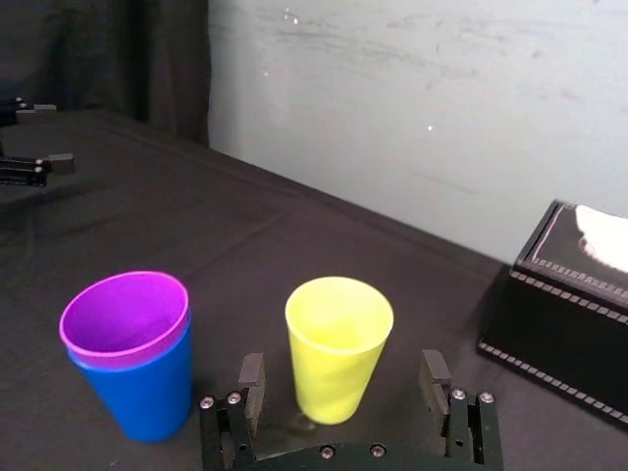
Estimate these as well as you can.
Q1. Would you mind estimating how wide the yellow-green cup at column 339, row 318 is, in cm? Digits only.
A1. 5.5

